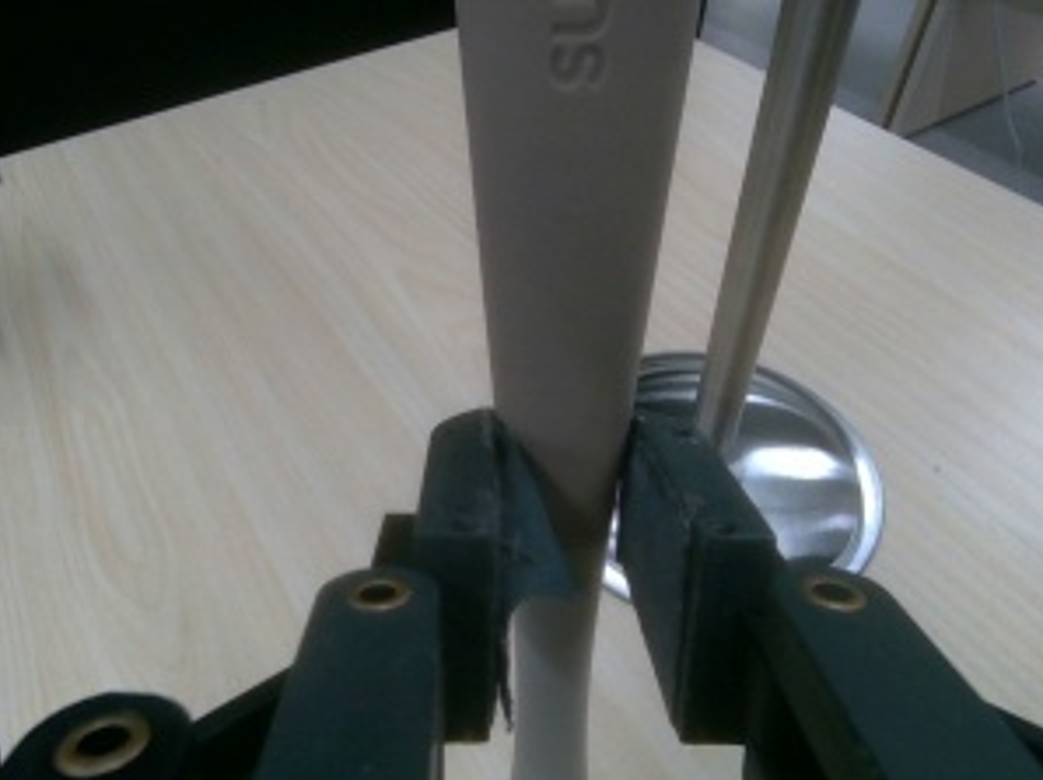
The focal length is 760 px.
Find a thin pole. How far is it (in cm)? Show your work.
Position in the image: (782, 194)
Edges: (736, 213), (793, 228)
Span in pixels = √((793 - 736)² + (228 - 213)²) = 59 px
Physical span ≈ 1.8 cm
Distance = focal length · physical span / span in pixels = 760 · 1.8 / 59 = 23.2 cm
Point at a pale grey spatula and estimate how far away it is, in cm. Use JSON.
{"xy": [572, 211], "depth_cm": 7.0}
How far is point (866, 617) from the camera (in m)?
0.066
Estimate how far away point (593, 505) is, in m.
0.098
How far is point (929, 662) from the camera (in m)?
0.060
